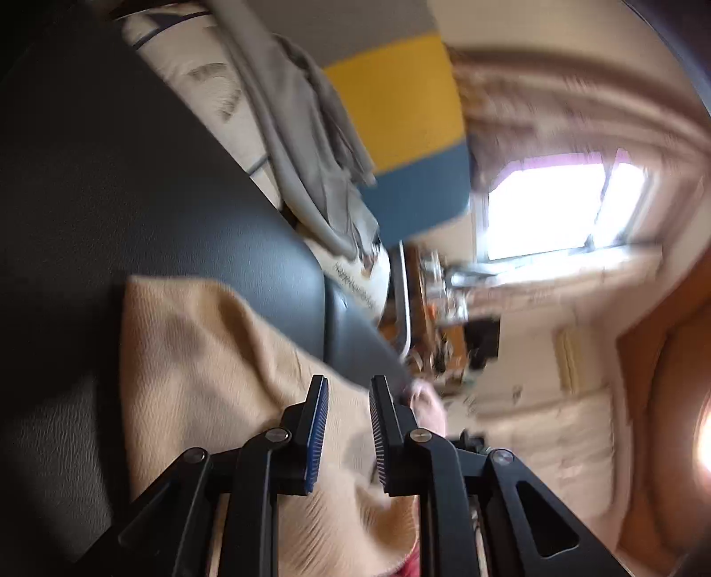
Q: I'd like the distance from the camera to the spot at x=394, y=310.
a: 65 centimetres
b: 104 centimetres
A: b
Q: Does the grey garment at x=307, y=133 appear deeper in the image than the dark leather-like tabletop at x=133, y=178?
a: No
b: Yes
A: b
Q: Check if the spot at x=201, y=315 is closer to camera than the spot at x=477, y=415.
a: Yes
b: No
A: a
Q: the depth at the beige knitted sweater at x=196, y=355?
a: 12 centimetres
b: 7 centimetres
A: a
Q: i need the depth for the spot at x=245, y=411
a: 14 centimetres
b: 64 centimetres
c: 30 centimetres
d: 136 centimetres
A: a
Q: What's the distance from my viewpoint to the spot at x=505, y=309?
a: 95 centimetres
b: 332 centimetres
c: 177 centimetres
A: c
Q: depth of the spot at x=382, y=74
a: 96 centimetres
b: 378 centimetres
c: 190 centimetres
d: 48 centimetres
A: d
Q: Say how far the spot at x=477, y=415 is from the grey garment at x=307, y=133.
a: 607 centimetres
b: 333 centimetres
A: b
